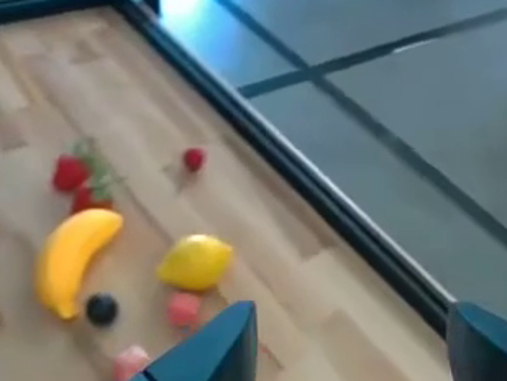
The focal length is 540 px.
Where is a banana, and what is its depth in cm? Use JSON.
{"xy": [86, 232], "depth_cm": 41.5}
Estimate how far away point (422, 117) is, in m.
2.195
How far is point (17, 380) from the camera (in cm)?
36.0
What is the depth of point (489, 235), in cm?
183.2
